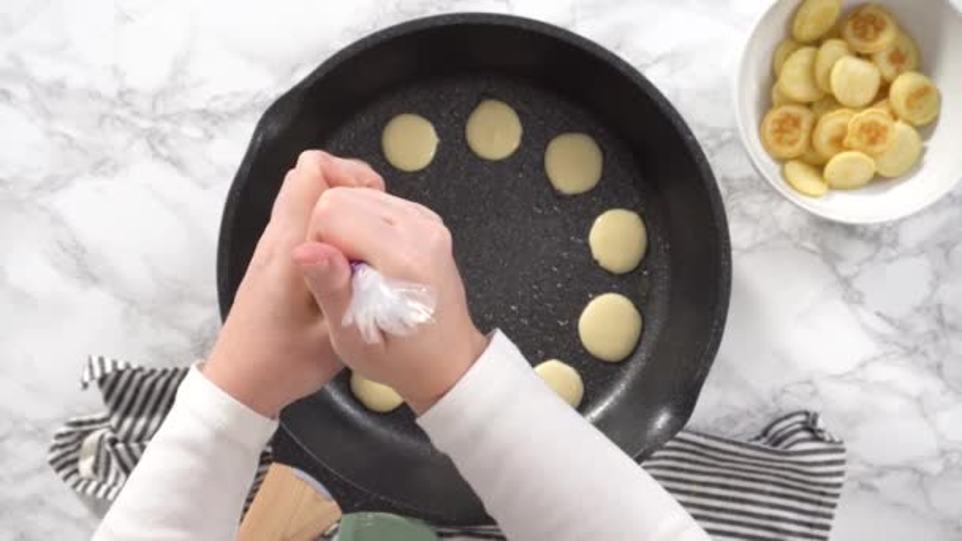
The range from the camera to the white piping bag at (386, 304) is 0.698 meters.
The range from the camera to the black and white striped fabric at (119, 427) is 0.895 meters.
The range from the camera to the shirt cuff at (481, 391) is 0.740 meters.
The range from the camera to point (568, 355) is 0.928 meters.
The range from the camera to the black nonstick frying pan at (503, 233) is 0.916 meters.
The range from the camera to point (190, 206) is 0.917 meters.
